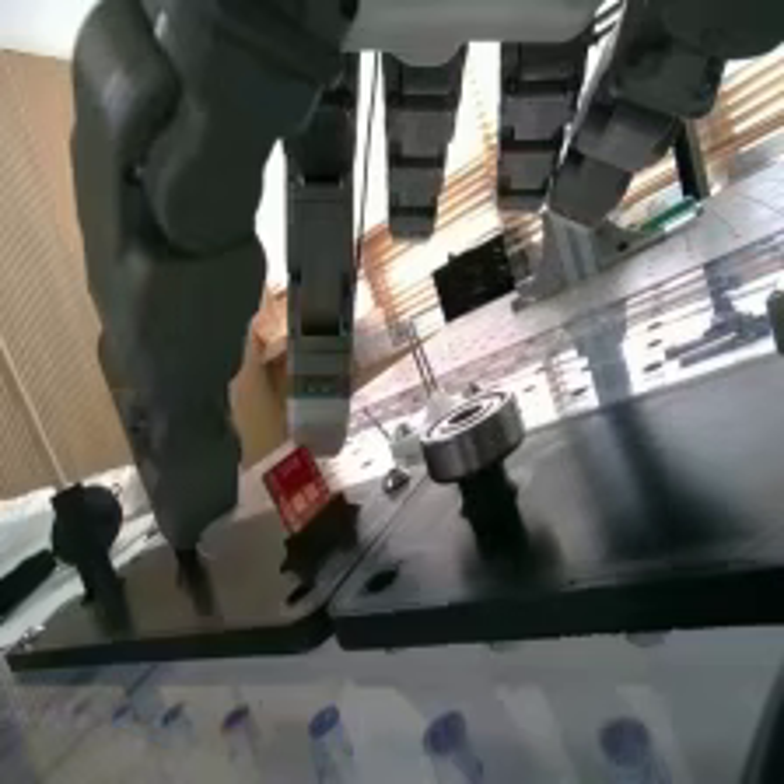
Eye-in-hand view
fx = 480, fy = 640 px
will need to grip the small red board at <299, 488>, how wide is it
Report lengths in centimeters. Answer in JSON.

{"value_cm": 1.7}

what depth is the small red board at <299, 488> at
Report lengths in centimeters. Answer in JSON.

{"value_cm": 14.5}

